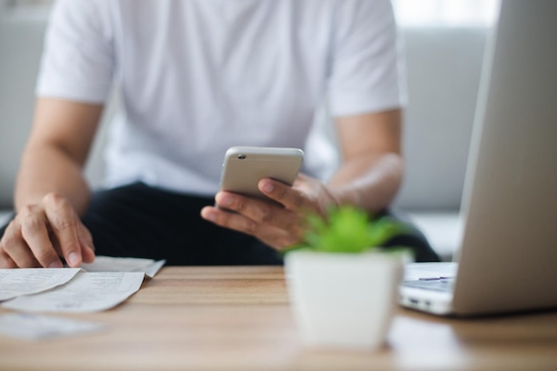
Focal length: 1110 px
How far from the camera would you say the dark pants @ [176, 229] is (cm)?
Roughly 129.3 cm
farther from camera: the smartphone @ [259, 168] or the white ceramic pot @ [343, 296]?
The smartphone
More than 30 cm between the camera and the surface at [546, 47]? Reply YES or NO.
YES
